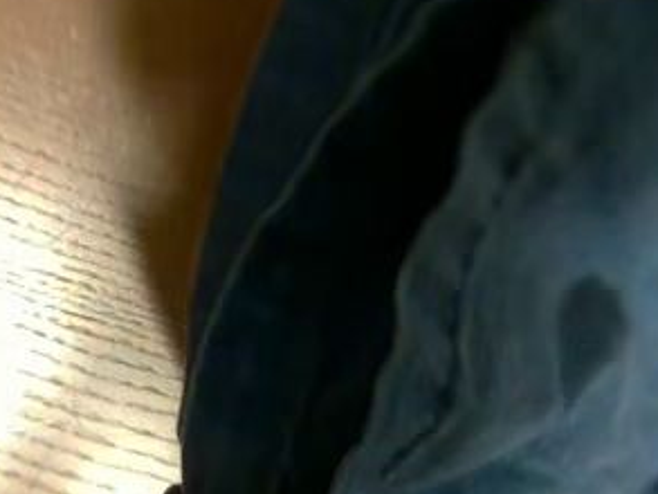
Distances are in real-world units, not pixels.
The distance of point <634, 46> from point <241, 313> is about 0.123 m.
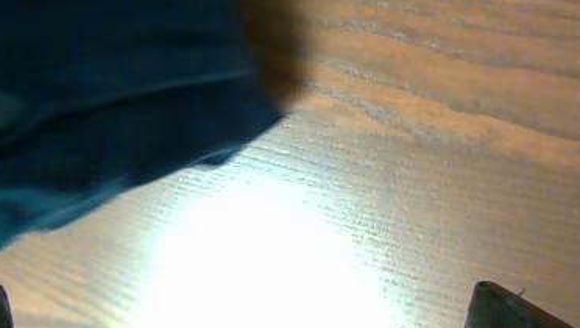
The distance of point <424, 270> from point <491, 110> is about 0.096 m.
